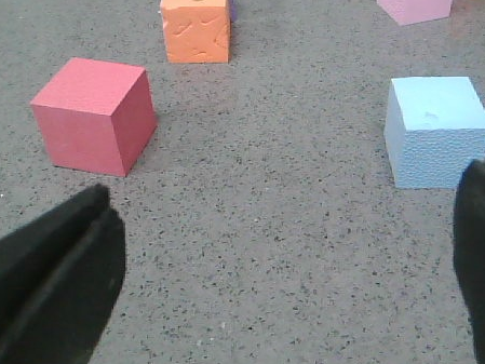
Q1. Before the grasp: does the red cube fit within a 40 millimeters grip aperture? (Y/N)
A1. N

